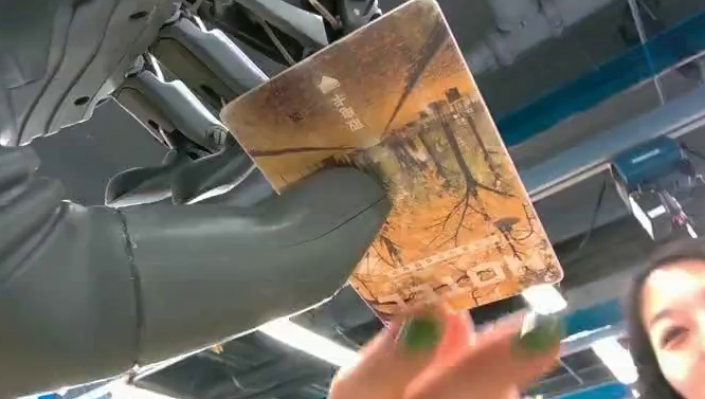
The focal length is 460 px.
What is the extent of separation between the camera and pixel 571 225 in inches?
104.15

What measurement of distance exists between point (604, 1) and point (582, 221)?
128.1cm

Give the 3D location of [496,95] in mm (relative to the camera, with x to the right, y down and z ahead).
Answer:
(679, -488, 2118)

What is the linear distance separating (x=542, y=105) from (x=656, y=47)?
0.550 m

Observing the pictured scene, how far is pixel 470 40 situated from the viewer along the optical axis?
1.902m

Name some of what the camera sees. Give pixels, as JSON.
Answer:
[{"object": "card", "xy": [397, 152]}]

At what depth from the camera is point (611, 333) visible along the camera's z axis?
2923 mm

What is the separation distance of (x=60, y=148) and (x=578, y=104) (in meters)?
2.440

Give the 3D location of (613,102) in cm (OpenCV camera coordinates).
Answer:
(121.8, -45.5, 208.5)

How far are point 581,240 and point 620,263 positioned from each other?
352 mm

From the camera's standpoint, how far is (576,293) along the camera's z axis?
2.954 metres

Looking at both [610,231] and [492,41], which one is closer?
[492,41]

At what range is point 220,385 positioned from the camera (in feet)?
12.111

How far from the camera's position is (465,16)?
1834 millimetres

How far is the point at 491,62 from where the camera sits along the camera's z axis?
6.391ft

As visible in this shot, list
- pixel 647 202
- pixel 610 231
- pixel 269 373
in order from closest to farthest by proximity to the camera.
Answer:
pixel 647 202 < pixel 610 231 < pixel 269 373

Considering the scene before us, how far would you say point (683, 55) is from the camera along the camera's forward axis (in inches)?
76.93

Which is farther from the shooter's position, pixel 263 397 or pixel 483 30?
pixel 263 397
